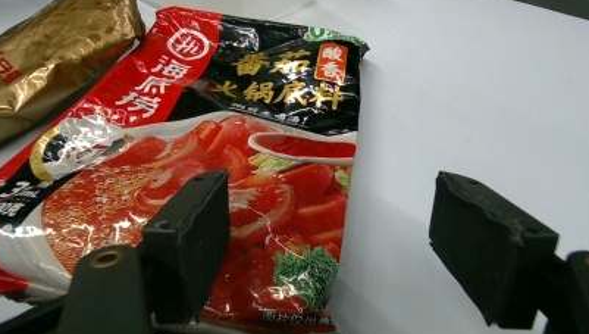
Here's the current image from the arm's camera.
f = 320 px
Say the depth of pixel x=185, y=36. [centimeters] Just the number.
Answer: 21.4
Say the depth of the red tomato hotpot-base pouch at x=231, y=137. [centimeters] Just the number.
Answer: 14.2
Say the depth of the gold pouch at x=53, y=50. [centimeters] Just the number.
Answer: 17.2
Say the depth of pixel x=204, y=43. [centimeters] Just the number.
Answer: 21.3
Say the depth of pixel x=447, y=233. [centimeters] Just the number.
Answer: 8.7
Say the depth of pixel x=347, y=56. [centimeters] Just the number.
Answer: 19.4
